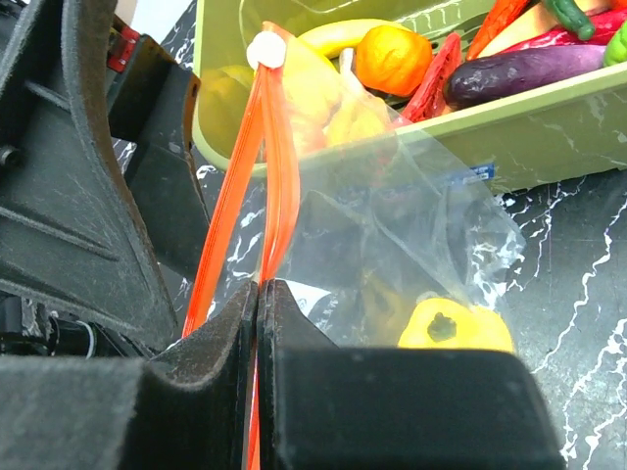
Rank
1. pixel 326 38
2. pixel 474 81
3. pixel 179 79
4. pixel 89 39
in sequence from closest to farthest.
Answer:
1. pixel 89 39
2. pixel 179 79
3. pixel 474 81
4. pixel 326 38

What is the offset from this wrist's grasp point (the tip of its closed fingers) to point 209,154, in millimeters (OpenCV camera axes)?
(-57, -78, 158)

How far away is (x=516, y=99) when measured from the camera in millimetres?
240

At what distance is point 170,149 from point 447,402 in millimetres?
214

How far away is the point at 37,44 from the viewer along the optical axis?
0.394 ft

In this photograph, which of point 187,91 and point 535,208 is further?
point 535,208

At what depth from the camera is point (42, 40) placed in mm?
121

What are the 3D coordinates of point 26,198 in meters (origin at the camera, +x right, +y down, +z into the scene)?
(-0.097, -0.012, 0.136)

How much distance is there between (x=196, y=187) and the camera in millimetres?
223

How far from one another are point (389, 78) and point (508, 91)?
11.0 cm

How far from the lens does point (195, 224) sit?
0.727 ft

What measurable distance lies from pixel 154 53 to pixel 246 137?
78 millimetres

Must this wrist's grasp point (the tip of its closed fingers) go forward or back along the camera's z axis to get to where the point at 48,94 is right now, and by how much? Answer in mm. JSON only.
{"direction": "back", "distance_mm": 21}

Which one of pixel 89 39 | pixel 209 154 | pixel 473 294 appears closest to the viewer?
pixel 89 39

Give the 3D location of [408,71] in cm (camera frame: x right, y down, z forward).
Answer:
(8.5, -14.8, 39.3)

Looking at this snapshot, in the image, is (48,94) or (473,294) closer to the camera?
(48,94)

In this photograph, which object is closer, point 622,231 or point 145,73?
point 145,73

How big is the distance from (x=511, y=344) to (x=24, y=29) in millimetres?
361

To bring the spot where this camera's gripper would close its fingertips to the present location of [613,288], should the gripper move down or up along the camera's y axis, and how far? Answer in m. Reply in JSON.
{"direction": "down", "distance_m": 0.022}

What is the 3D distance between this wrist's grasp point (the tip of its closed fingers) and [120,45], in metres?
0.118

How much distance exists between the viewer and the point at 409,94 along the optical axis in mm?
409

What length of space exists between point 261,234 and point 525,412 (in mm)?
443

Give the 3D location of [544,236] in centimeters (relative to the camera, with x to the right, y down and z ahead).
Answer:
(19.3, 0.1, 36.8)

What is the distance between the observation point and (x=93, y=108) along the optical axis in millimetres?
128

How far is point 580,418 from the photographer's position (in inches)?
12.34

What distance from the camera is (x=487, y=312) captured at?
0.357 m

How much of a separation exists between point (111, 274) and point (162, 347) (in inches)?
1.21
